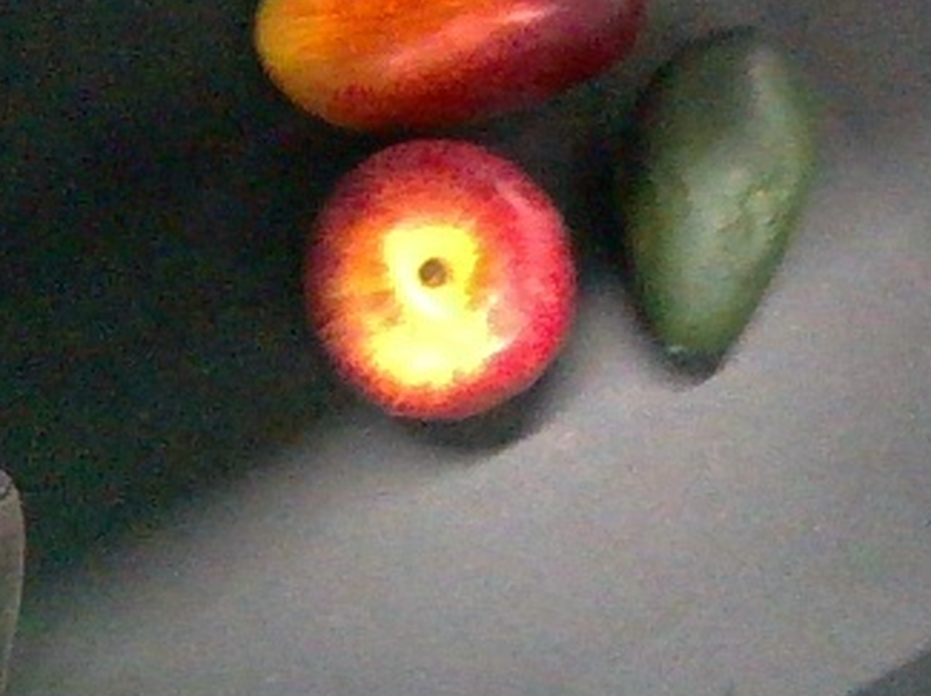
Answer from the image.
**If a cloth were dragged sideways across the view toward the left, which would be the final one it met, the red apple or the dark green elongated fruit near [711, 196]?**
the red apple

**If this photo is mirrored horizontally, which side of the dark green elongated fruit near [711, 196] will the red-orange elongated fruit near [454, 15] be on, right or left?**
right

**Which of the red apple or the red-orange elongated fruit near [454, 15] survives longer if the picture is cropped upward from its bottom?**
the red-orange elongated fruit

